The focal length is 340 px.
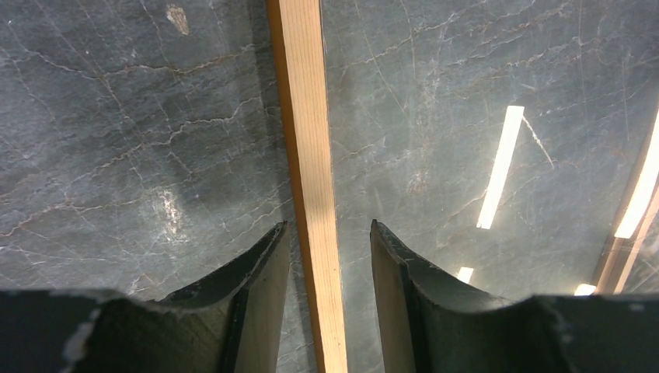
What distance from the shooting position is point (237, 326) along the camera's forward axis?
0.219 ft

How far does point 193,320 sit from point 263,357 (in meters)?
0.05

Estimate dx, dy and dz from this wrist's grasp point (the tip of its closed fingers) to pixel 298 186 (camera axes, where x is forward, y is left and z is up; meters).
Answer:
(0.013, 0.016, 0.019)

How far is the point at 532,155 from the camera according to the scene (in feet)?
0.78

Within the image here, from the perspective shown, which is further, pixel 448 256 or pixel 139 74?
pixel 448 256

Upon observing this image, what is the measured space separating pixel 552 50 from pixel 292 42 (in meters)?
0.17

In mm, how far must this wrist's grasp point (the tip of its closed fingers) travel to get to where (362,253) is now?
67

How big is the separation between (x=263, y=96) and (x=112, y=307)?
0.12m

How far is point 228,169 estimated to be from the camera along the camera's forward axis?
0.15 metres

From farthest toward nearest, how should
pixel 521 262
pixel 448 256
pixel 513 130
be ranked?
pixel 521 262, pixel 448 256, pixel 513 130

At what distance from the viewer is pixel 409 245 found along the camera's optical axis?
0.22 meters

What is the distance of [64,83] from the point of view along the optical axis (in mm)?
118

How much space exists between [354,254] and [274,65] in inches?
4.67

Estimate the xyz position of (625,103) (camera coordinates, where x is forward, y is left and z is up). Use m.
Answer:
(0.259, -0.225, 0.065)

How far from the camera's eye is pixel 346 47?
6.06 inches

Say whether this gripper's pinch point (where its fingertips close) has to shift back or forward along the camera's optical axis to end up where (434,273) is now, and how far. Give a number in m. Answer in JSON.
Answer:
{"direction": "back", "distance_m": 0.059}

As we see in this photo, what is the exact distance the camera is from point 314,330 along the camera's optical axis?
21.5 centimetres

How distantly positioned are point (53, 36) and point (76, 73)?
0.040 feet

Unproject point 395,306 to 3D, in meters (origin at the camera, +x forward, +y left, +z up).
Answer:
(0.092, -0.016, -0.033)

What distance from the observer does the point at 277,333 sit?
4.41 inches

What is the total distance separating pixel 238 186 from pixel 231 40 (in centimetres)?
6.4

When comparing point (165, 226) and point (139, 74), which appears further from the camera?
point (165, 226)

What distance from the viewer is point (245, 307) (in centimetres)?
7.2

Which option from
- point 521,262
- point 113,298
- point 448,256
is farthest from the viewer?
point 521,262

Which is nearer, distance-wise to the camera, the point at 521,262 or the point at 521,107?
the point at 521,107

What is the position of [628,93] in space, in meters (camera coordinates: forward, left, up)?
(0.254, -0.224, 0.072)

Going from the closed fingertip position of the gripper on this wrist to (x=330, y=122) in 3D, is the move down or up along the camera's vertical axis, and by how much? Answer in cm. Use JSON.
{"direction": "up", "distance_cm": 5.1}
